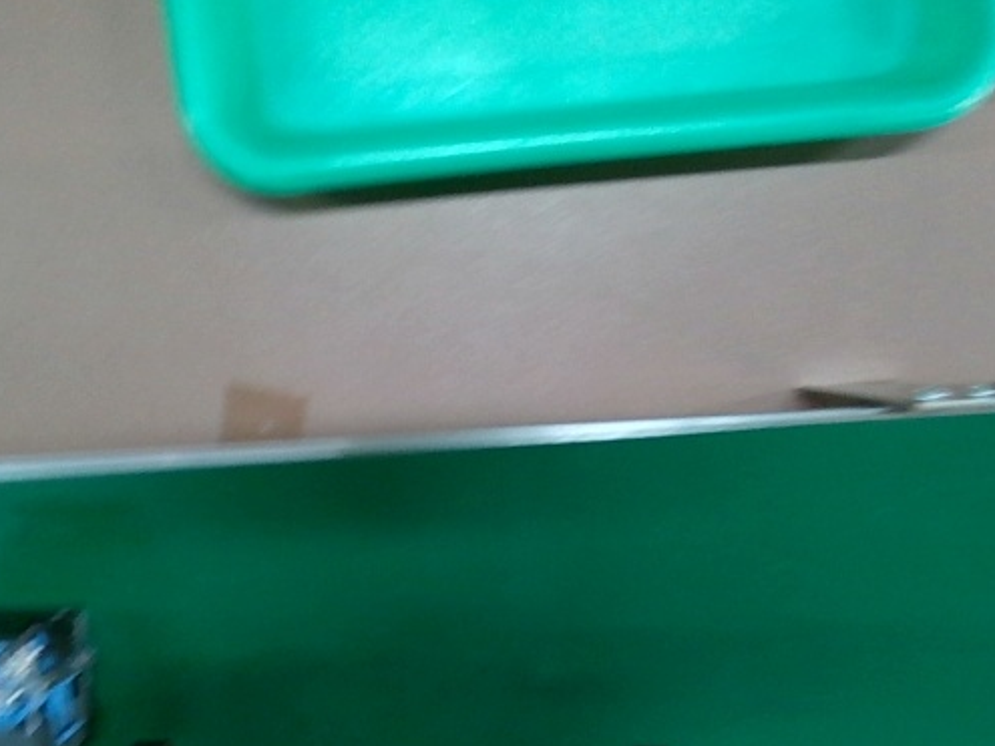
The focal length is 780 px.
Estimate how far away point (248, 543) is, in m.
0.211
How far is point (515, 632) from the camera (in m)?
0.217
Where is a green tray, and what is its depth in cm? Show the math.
Pixel: (306, 93)
Endpoints: (179, 95), (985, 95)
Apparent size = 985 − 179 = 806 px
Physical size ≈ 24.4 cm
Depth = focal length × physical size / apparent size = 780 × 24.4 / 806 = 23.6 cm
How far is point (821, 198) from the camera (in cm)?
26.1
